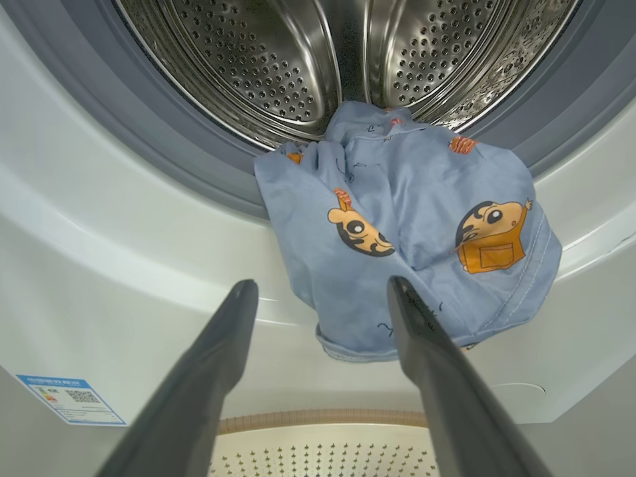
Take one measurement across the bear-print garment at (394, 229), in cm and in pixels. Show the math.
Real size: about 14.3 cm
Opposite edges: (288, 275), (530, 172)
Size in pixels = sqrt((530 - 288)^2 + (275 - 172)^2) = 263 px
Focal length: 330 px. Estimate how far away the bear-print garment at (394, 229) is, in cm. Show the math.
Depth = focal length * real size / size in pixels = 330 * 14.3 / 263 = 17.9 cm
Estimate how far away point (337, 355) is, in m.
0.191
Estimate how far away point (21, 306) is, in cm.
21.1
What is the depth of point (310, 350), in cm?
26.0
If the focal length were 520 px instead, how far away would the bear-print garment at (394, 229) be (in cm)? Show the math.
Depth = focal length * real size / size in pixels = 520 * 14.3 / 263 = 28.3 cm
